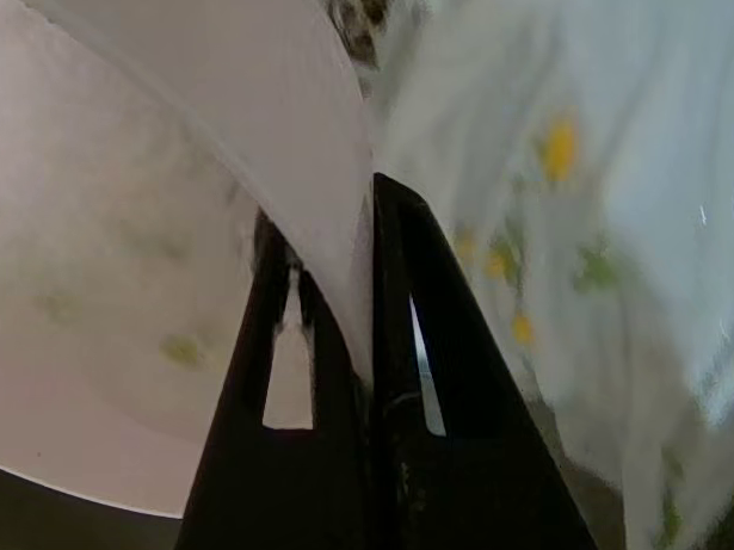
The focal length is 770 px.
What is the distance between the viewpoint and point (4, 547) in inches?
14.58

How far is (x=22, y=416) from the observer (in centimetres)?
17.8

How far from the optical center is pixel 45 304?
182 mm

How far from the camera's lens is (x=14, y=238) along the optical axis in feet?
0.582

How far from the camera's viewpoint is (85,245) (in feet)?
0.594

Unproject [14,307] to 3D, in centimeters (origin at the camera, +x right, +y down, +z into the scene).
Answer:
(-8.6, 0.8, 18.0)

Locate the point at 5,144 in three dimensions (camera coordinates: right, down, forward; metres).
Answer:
(-0.085, -0.030, 0.170)

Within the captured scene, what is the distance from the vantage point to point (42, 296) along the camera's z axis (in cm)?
18.1

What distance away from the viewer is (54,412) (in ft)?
0.589

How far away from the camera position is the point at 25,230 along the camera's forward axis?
178mm

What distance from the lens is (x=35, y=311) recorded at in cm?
18.1

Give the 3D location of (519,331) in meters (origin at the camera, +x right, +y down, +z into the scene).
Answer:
(0.072, 0.026, 0.385)
